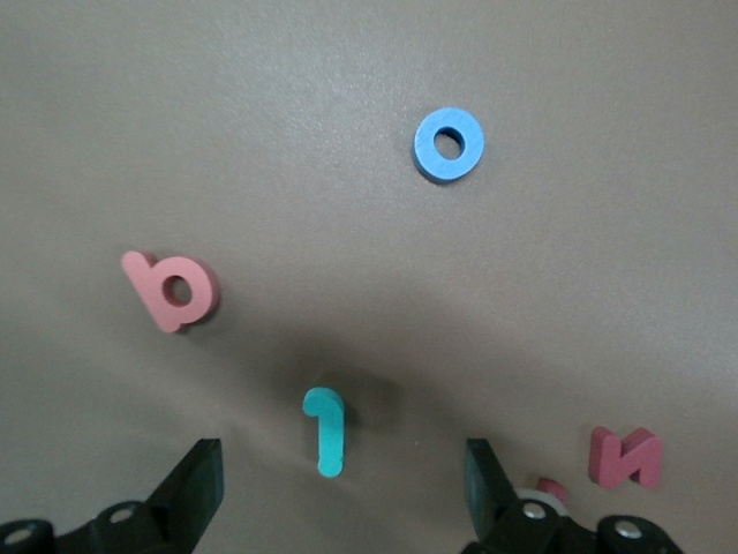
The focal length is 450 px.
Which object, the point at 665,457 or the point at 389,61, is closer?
the point at 389,61

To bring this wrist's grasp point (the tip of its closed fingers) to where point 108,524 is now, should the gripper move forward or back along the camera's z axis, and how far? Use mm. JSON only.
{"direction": "back", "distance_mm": 62}

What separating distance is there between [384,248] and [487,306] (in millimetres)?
45

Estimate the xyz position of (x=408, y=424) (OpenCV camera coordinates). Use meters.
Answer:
(0.014, 0.056, 0.176)

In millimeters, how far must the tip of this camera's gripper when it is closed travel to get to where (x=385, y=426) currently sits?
20

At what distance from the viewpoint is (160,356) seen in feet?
0.56

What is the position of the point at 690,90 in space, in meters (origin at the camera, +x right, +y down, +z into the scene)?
(0.117, -0.070, 0.163)

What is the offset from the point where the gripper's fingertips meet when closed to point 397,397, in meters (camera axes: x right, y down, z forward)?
(0.020, -0.017, 0.010)

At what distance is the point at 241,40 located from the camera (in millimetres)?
157

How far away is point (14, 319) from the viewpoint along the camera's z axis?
0.546 ft

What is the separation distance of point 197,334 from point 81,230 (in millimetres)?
57

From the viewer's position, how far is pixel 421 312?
170 mm

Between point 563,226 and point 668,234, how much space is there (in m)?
0.04

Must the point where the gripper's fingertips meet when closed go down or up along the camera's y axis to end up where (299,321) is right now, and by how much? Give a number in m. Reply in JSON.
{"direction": "up", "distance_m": 0.047}

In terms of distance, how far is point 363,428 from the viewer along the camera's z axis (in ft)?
0.57

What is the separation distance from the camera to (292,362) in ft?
0.56

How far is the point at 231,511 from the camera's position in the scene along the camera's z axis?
17.8 centimetres

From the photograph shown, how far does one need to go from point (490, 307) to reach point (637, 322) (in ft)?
0.19

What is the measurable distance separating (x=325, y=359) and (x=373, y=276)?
3.7cm

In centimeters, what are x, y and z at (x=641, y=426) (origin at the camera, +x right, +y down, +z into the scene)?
(10.8, 5.8, 17.8)

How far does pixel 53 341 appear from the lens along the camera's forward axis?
168 millimetres

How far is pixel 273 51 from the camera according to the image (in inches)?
6.20

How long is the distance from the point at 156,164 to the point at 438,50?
0.11 m
